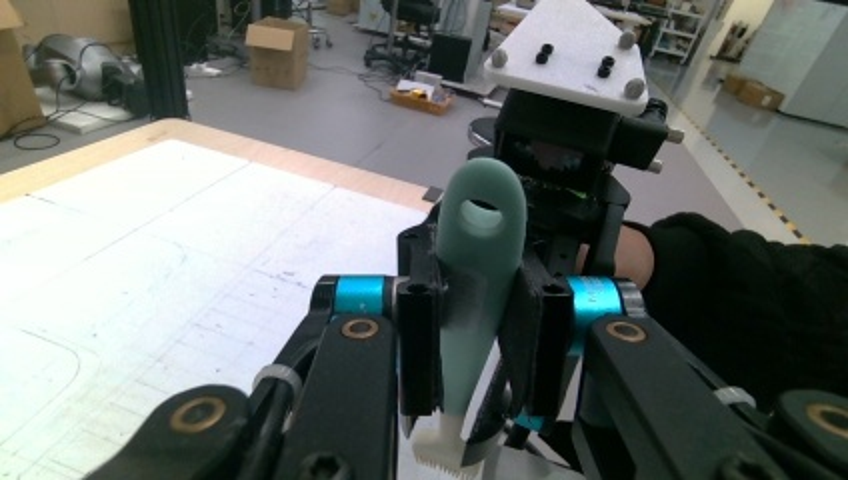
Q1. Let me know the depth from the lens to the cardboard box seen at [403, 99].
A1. approximately 2863mm

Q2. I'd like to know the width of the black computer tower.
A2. approximately 275mm

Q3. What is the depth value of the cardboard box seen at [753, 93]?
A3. approximately 4221mm

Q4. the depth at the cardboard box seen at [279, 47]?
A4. approximately 2652mm

